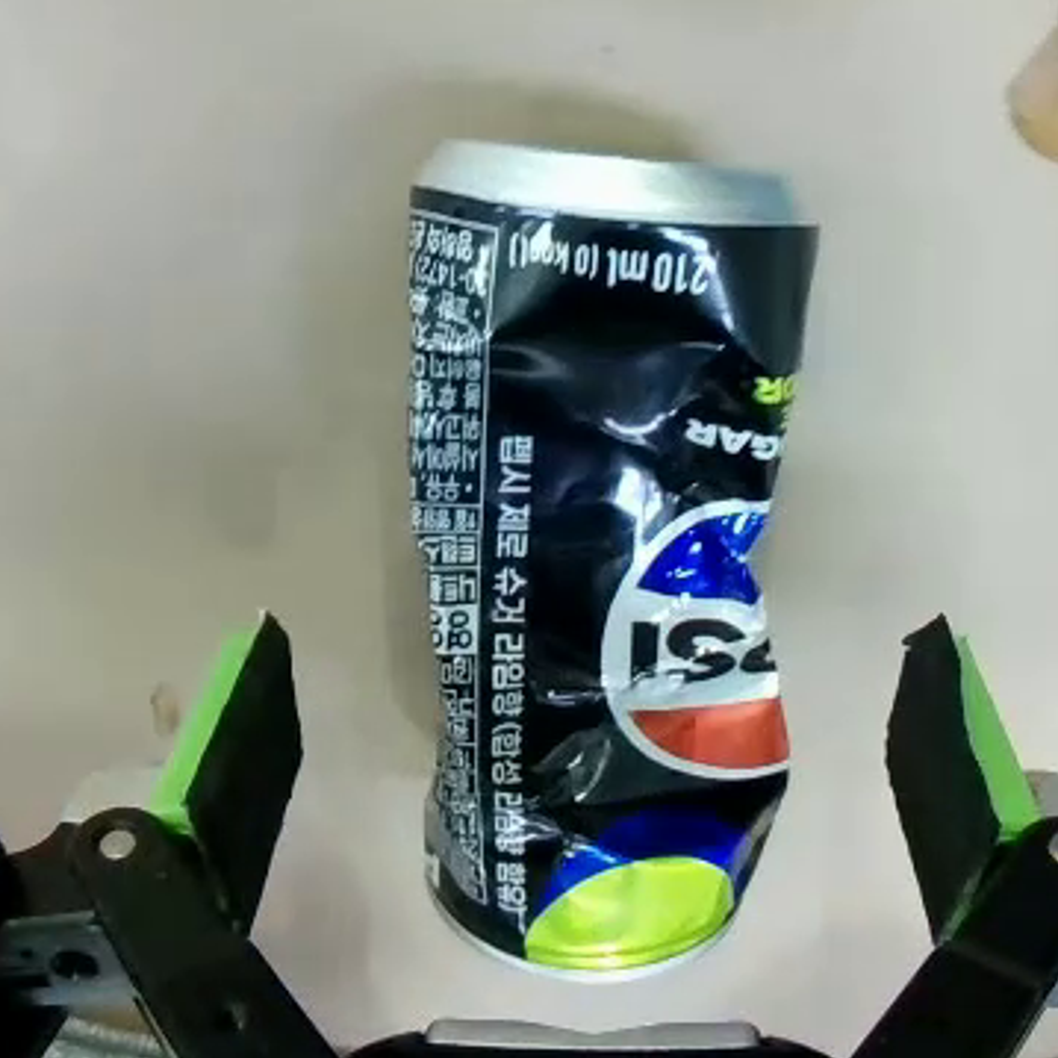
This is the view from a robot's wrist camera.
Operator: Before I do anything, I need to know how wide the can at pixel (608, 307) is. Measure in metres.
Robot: Around 0.040 m, I'd say.
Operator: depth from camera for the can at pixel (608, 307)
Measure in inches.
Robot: 4.5 in.
